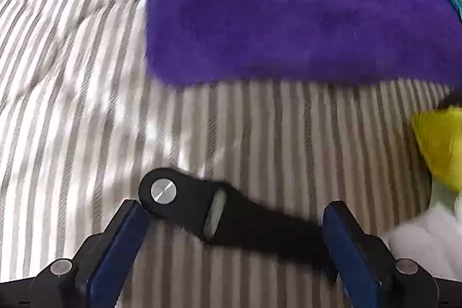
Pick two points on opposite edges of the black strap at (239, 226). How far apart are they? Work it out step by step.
Real size ~ 2.3 cm
Edge pixels: (233, 248), (248, 197)
Apparent size = sqrt((248 - 233)**2 + (248 - 197)**2) = 53 px
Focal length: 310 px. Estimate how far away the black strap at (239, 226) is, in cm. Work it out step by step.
Distance = focal length * real size / apparent size = 310 * 2.3 / 53 = 13.5 cm
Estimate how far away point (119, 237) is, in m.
0.092
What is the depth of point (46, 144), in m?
0.125
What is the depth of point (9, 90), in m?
0.131
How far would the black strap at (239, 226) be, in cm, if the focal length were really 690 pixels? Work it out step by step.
Distance = focal length * real size / apparent size = 690 * 2.3 / 53 = 29.9 cm
